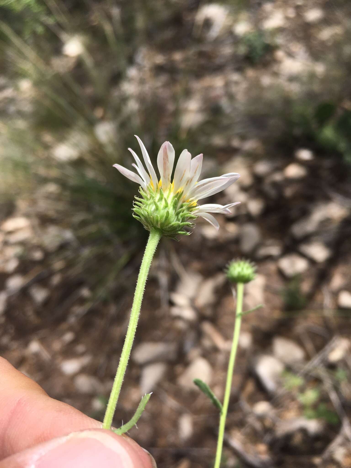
Query: Depth reading at pixel 193,178? Give it in mm. Roughly is fine. Tell me briefly.
Result: Pixel 193,178 sits about 90 millimetres away.
Query: Give the depth of the narrow green leaf seen at 134,417 relative to the camera. Give it in mm. Roughly is fine. Tell me briefly.
Result: 72 millimetres or so.
Query: Range to the white ray petal seen at 212,186? Give it in mm. Roughly is fine. Tell me briefly.
Result: Close to 90 millimetres.
